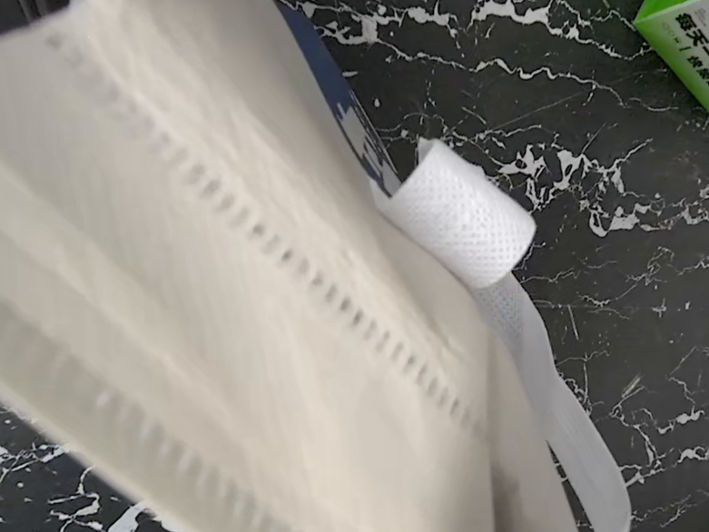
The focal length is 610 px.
Question: Who's closer to the camera, pixel 663,341 or pixel 26,523?
Answer: Pixel 26,523.

Question: Find the distance between pixel 659,439 and the camera. Roughly is fine. Write numbers in words.
Answer: Forty-eight centimetres.

Question: Estimate depth: pixel 668,71. Roughly is fine. Write numbers in words.
Answer: Forty-five centimetres.

